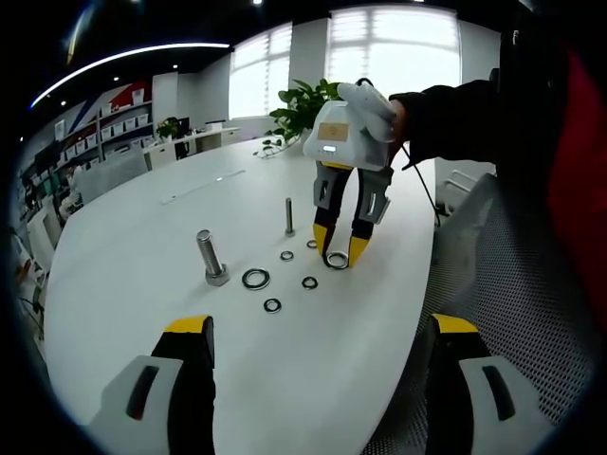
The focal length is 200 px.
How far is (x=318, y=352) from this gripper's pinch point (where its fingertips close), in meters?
0.071

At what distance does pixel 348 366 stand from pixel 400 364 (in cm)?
5.1

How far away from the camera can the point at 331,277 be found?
0.246 metres

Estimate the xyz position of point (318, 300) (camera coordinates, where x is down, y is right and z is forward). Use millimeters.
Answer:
(77, 3, 215)

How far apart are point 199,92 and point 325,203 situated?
6.010m

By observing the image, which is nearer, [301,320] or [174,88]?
[301,320]

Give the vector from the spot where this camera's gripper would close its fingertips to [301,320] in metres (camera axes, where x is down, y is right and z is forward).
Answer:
(0.032, -0.019, 0.076)

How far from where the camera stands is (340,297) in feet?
0.720

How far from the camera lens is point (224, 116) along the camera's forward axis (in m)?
3.724

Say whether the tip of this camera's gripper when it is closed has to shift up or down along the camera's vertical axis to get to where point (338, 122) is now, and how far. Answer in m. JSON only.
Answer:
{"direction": "up", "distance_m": 0.145}

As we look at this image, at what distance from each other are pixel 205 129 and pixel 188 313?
148.31 inches

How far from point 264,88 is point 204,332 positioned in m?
4.091

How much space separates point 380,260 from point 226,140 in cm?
354.0

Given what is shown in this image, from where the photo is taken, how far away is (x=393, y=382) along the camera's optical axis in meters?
0.132

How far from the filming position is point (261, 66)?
2748mm

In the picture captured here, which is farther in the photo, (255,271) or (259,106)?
(259,106)

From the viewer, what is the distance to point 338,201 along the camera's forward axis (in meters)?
0.247

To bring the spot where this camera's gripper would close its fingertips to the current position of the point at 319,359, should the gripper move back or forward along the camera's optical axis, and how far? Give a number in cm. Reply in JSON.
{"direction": "forward", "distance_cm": 4.0}

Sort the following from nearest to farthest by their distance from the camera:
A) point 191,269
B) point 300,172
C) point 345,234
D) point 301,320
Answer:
point 301,320 < point 191,269 < point 345,234 < point 300,172

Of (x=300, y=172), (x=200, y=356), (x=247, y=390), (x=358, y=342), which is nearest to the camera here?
(x=200, y=356)

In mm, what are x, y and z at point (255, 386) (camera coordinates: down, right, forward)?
(131, -51, 128)

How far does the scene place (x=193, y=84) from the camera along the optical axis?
11.909ft

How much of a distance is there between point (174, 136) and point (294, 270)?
11.574ft

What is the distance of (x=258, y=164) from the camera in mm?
691

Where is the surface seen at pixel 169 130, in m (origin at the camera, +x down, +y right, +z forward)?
(-1.645, -2.363, 2.277)

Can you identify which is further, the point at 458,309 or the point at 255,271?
the point at 255,271

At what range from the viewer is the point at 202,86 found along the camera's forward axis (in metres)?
3.613
